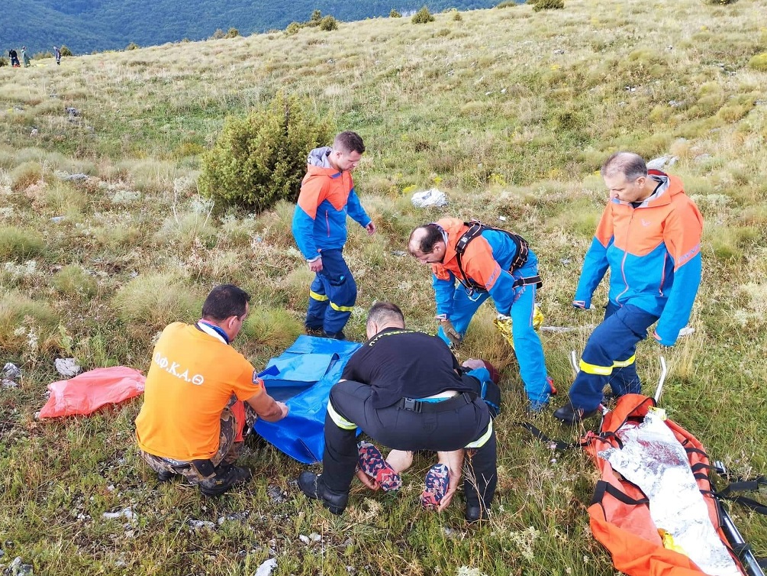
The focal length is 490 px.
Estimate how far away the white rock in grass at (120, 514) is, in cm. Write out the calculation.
Edges: (102, 514), (134, 514)
True size ~ 18.6 cm
Apparent size = 134 - 102 = 32 px
Distance = focal length * true size / apparent size = 490 * 18.6 / 32 = 284.8 cm
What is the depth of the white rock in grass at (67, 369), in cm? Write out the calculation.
Edges: (55, 367), (81, 367)
True size ~ 21.6 cm
Apparent size = 81 - 55 = 26 px
Distance = focal length * true size / apparent size = 490 * 21.6 / 26 = 407.1 cm
